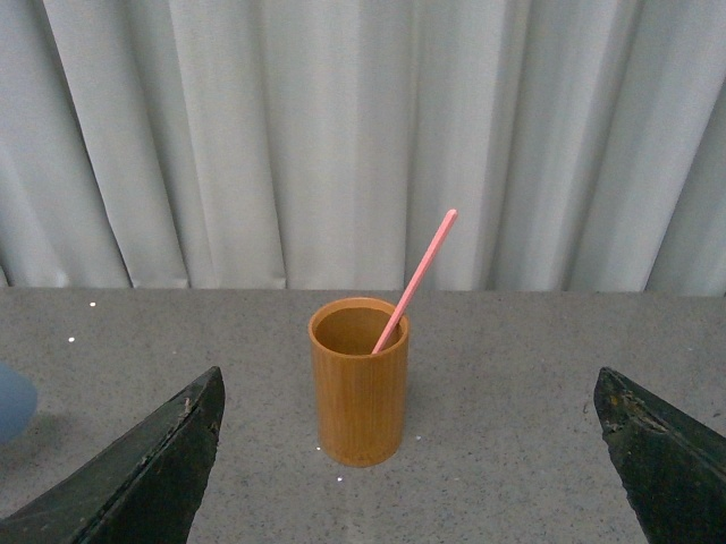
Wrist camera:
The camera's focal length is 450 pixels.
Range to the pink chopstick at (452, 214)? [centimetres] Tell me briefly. The pink chopstick at (452, 214) is at a depth of 35.6 centimetres.
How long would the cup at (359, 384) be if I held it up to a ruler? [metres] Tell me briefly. Judging from the image, the cup at (359, 384) is about 0.149 metres long.
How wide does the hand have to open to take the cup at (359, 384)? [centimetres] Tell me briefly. The cup at (359, 384) is roughly 7.5 centimetres across.
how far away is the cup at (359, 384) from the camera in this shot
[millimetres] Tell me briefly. The range from the camera to the cup at (359, 384) is 348 millimetres.
